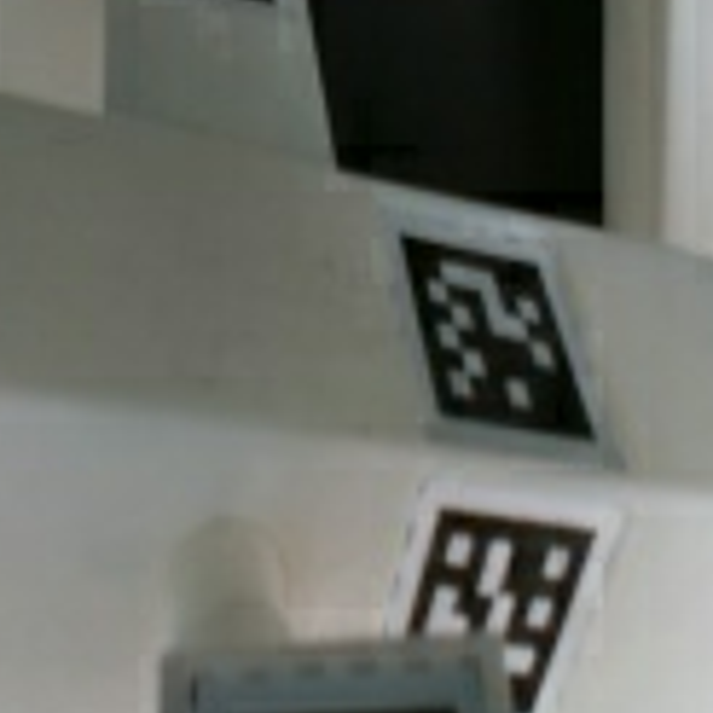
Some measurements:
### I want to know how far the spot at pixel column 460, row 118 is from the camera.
about 20.6 cm

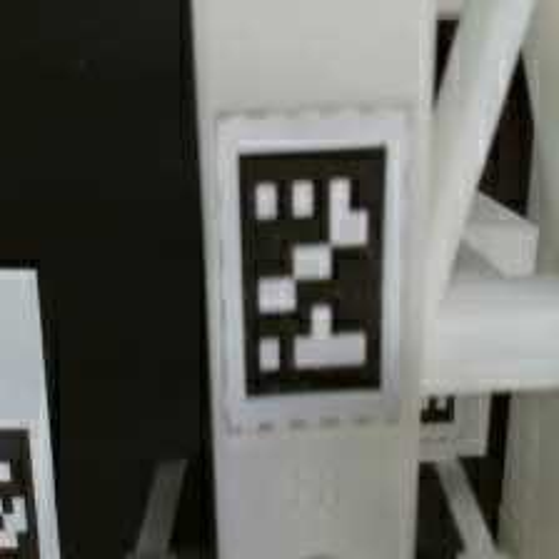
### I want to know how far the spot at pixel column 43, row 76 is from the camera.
about 18.8 cm

